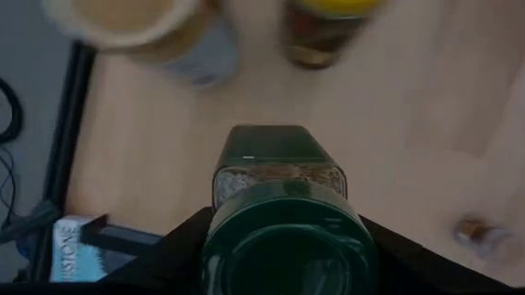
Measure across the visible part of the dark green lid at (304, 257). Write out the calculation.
True size ≈ 4.2 cm
Endpoints: (202, 257), (375, 257)
Size in the image = 375 − 202 = 173 px
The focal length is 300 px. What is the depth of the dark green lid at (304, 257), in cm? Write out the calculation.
Depth = focal length × true size ÷ size in the image = 300 × 4.2 ÷ 173 = 7.3 cm
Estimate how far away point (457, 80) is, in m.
0.333
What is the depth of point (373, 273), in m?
0.073
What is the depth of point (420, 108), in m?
0.340
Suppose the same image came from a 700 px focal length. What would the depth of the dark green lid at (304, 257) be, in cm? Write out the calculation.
Depth = focal length × true size ÷ size in the image = 700 × 4.2 ÷ 173 = 17.0 cm
